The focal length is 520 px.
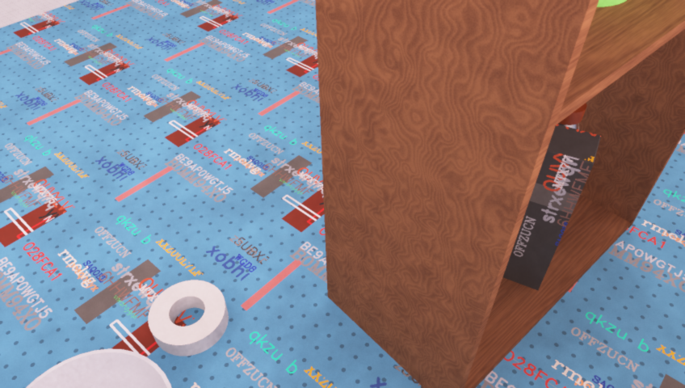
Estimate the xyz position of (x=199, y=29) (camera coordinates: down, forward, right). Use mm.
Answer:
(-283, 898, -246)

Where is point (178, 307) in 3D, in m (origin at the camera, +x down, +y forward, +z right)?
(0.106, 0.485, -0.152)

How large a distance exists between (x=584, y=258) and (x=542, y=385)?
0.15m

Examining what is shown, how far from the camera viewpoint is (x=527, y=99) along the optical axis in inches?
8.72

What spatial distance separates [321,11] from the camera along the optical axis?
29.9cm

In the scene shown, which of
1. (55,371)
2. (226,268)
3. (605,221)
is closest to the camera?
(55,371)

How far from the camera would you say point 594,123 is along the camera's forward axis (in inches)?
21.15

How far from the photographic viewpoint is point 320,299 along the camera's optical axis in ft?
1.65

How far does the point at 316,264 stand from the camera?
0.53 m

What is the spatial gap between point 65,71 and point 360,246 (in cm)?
63.7

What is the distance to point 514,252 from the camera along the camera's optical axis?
0.48 m

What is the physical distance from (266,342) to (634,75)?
0.42 m

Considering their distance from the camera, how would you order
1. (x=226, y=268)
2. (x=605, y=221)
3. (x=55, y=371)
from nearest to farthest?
(x=55, y=371), (x=226, y=268), (x=605, y=221)

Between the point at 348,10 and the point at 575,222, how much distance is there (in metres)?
0.40

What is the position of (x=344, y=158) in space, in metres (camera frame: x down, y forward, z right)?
(-0.024, 0.358, 0.001)

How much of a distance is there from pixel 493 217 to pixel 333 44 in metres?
0.14

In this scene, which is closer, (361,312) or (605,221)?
(361,312)

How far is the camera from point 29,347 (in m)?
0.47

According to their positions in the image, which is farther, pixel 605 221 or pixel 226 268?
pixel 605 221

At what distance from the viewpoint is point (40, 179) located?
0.62m

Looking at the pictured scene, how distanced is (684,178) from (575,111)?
28.0 cm

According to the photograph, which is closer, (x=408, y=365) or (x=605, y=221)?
(x=408, y=365)

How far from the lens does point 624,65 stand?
25.0cm
